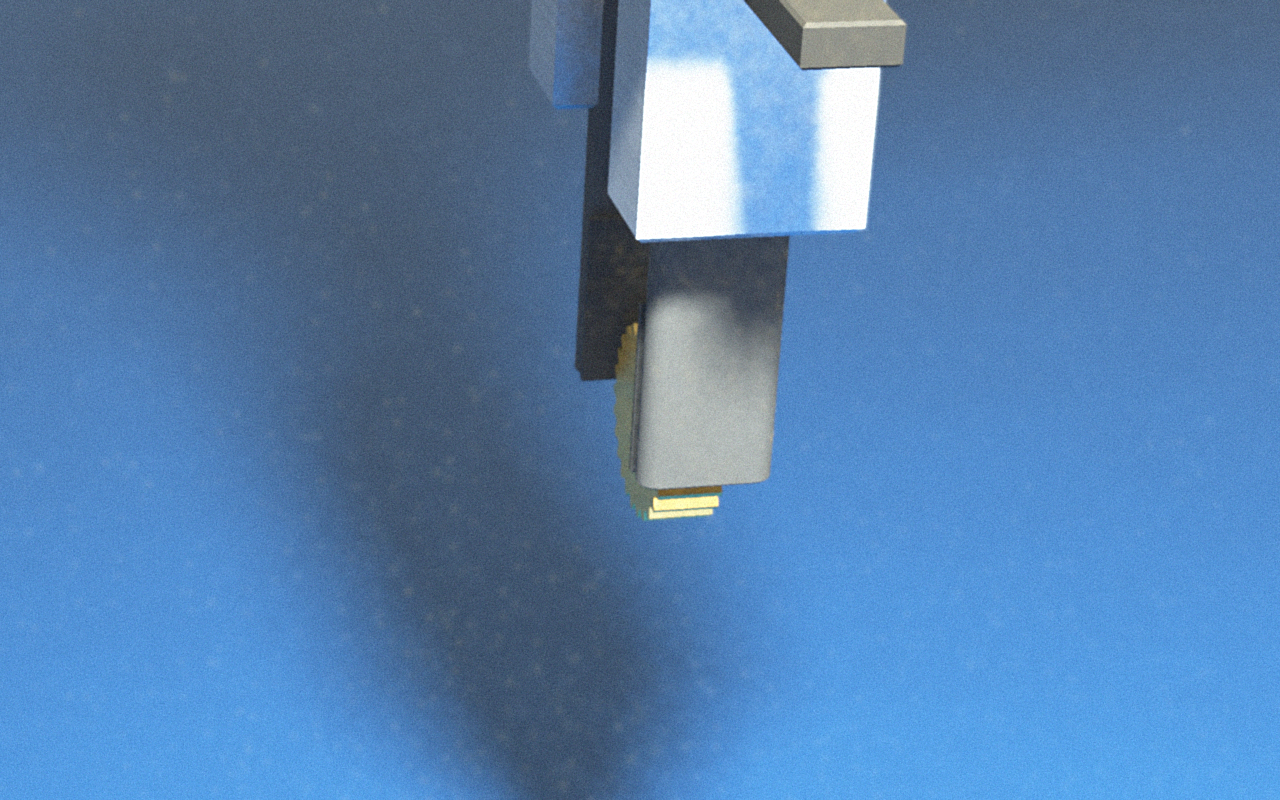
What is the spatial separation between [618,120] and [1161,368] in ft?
1.539

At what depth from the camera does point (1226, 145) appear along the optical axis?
112.8 cm

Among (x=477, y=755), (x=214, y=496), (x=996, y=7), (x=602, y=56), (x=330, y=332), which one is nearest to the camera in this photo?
(x=602, y=56)

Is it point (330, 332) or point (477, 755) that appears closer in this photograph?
point (477, 755)

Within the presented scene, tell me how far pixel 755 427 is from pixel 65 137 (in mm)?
757

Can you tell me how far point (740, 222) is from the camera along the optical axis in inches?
17.25

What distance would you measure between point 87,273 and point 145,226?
56mm

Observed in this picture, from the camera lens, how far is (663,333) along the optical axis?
1.494ft

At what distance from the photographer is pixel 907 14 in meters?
1.360

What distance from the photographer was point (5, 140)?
1.180m

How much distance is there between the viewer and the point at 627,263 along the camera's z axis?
490 millimetres

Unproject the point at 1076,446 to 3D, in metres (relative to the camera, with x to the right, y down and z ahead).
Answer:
(0.110, 0.012, 0.826)

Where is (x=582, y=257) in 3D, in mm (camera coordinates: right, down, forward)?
(-9, -21, 492)

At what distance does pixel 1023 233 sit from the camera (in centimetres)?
102.4

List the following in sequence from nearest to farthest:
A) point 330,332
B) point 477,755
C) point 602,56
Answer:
point 602,56 < point 477,755 < point 330,332

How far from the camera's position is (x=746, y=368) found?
46.1cm

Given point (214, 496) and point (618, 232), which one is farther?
point (214, 496)

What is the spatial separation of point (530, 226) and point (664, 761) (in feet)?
1.376

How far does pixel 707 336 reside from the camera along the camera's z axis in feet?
1.500

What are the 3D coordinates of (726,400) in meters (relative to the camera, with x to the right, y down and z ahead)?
(0.012, 0.000, 0.462)

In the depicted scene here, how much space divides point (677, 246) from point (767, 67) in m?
0.033

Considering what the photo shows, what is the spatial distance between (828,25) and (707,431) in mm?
88

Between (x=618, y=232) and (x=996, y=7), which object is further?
(x=996, y=7)
